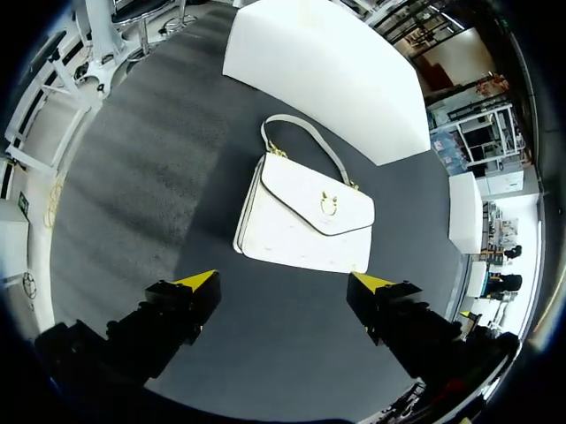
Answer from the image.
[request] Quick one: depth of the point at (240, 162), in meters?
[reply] Approximately 0.273 meters.
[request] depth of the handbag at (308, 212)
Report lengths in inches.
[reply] It's about 9.2 inches away.
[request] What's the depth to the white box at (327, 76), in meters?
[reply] It's 0.211 meters away.
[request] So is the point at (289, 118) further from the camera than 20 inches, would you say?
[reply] no
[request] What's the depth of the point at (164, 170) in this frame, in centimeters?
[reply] About 22.9 centimeters from the camera.
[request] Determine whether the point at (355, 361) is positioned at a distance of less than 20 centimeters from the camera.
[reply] no
